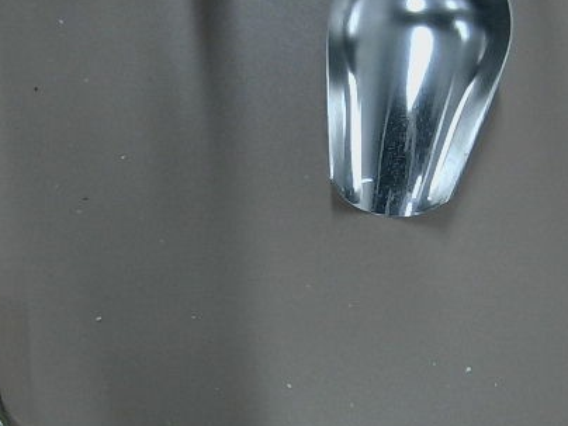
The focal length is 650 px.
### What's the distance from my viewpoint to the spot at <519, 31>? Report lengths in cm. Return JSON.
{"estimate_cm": 38.5}

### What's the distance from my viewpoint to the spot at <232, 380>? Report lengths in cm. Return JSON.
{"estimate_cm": 37.6}

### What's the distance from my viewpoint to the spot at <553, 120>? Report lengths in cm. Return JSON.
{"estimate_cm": 37.9}

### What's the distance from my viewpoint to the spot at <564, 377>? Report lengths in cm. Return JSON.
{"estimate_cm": 36.5}

